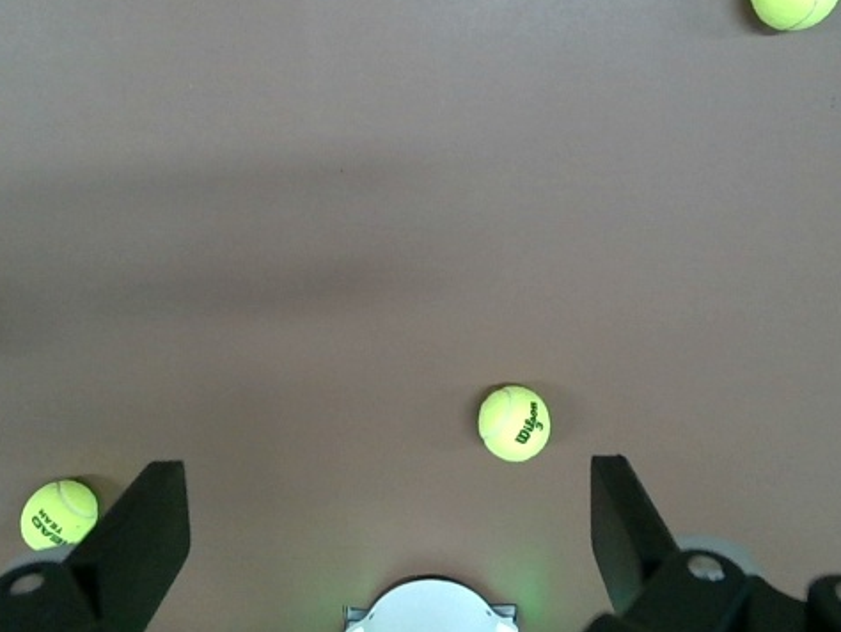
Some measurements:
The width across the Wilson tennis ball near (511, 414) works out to 6.7 cm.
